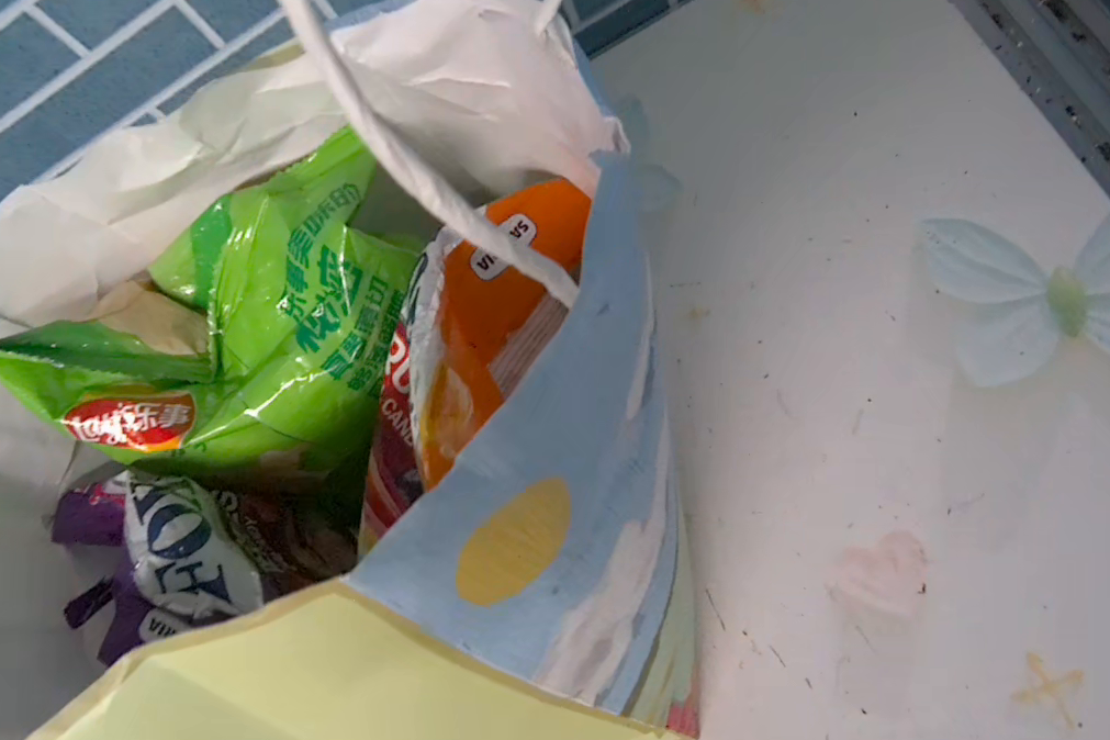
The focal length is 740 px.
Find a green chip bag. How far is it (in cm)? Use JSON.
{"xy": [239, 391], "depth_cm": 23.1}
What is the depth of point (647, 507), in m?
0.206
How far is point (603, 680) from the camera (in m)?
0.222
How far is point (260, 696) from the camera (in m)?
0.166
